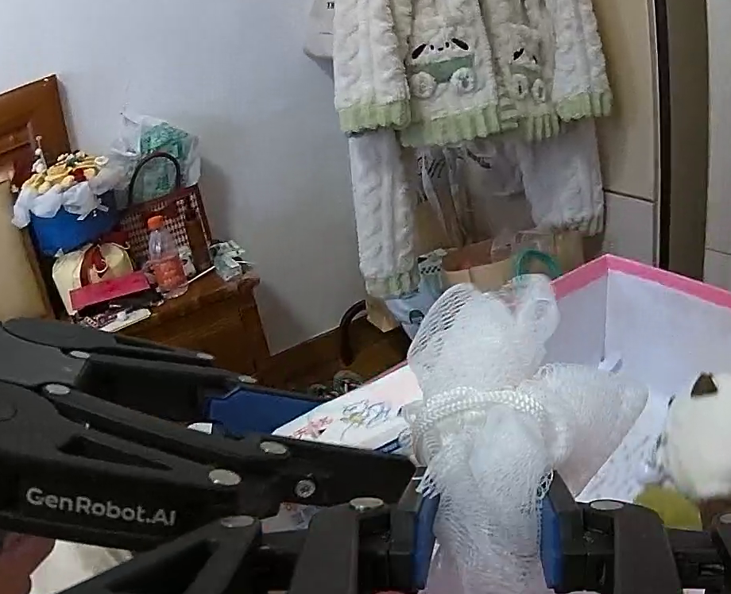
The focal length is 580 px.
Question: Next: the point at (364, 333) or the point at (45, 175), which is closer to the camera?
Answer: point at (45, 175)

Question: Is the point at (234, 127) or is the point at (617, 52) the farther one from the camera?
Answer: point at (234, 127)

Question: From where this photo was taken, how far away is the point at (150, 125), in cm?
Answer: 132.8

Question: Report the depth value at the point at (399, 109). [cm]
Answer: 98.2

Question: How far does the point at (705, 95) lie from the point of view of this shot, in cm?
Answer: 105.7

